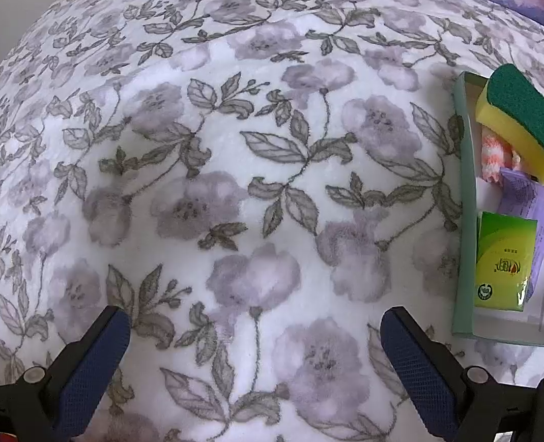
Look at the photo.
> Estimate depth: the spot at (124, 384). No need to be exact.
190mm
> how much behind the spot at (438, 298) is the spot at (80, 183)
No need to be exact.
61mm
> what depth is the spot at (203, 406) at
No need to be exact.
182mm
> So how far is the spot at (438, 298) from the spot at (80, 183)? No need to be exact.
320mm
